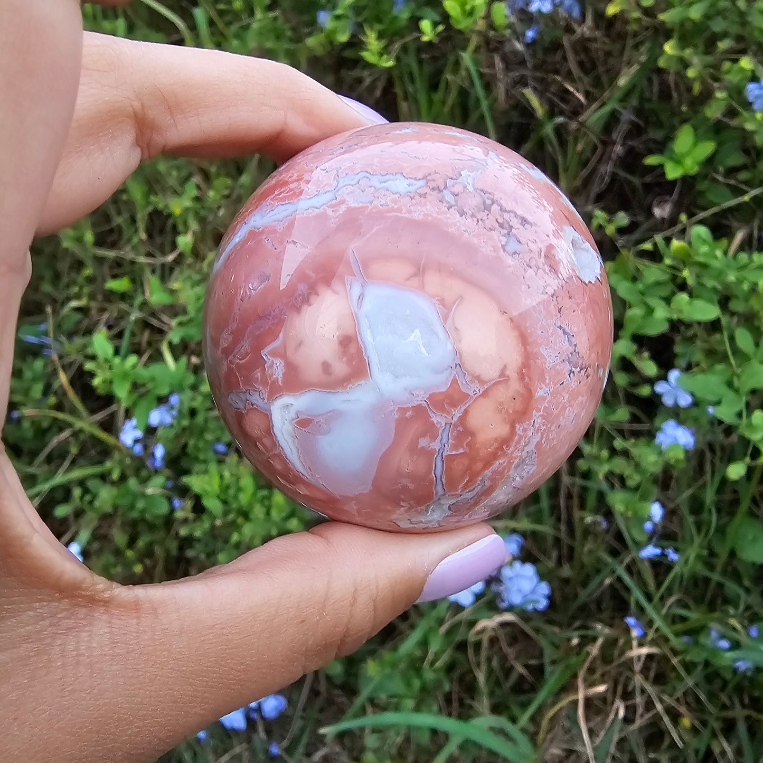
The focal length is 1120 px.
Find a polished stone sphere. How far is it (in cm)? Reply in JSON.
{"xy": [409, 327], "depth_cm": 17.2}
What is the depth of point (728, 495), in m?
0.242
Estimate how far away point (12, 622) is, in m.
0.167
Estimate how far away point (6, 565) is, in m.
0.164
